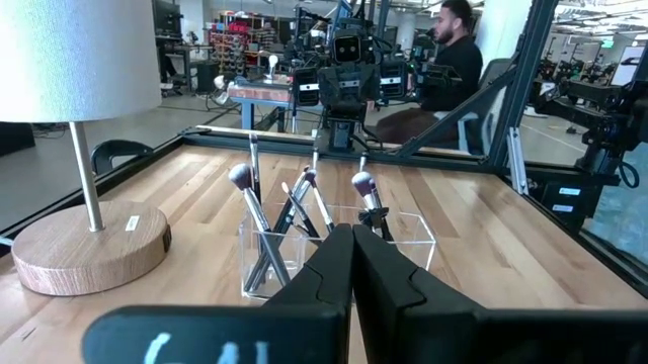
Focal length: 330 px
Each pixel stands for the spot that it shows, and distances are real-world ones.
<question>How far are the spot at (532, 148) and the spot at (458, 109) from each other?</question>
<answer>approximately 258.9 centimeters</answer>
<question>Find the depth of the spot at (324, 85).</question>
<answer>approximately 54.6 centimeters</answer>
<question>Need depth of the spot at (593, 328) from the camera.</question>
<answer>approximately 3.6 centimeters</answer>
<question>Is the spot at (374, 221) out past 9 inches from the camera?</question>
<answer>yes</answer>
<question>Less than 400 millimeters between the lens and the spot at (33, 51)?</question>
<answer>yes</answer>
